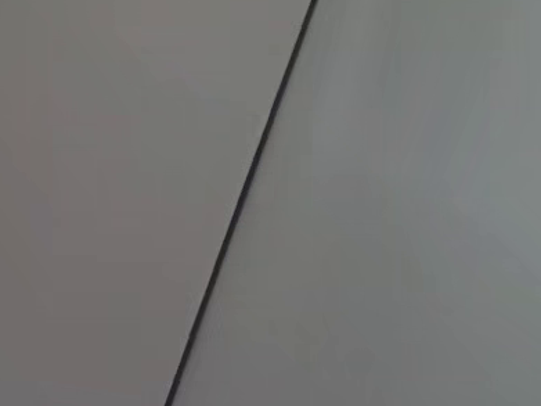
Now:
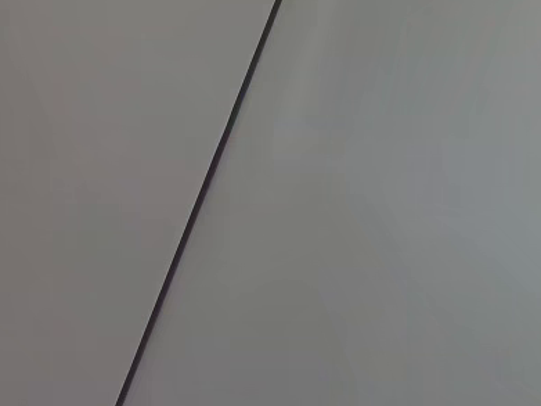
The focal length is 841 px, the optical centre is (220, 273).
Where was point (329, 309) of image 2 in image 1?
[380, 311]
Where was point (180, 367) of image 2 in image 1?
[226, 375]
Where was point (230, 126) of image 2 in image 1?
[269, 126]
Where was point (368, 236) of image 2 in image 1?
[418, 234]
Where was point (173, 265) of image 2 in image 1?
[215, 270]
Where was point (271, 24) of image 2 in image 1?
[309, 21]
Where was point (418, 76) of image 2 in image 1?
[464, 68]
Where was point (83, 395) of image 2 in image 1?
[127, 405]
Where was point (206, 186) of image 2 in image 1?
[247, 188]
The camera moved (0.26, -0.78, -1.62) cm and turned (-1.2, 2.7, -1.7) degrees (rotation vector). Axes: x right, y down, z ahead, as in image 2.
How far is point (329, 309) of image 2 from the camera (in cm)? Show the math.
In image 1: (380, 311)
Lens distortion: small
Corrected for the turn = (380, 311) rotated by (1.2, -2.7, 1.7) degrees = (338, 297)
Shift in y = 297 - 309 = -12 px
Pixels from centre = 297 - 273 = 24 px
Depth = (focal length * move down - pixels from centre * move ahead) / shift = (841 * (-0.78) - 24 * (-1.62)) / (-12) = (-655.98 - (-38.88)) / (-12) = -617.1 / (-12) = 51.4 cm
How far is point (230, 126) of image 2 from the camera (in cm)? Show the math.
In image 1: (269, 126)
Lens distortion: small
Corrected for the turn = (269, 126) rotated by (1.2, -2.7, 1.7) degrees = (234, 109)
Shift in y = 109 - 126 = -17 px
Pixels from centre = 109 - 273 = -164 px
Depth = (focal length * move down - pixels from centre * move ahead) / shift = (841 * (-0.78) - (-164) * (-1.62)) / (-17) = (-655.98 - 265.68) / (-17) = -921.66 / (-17) = 54.2 cm
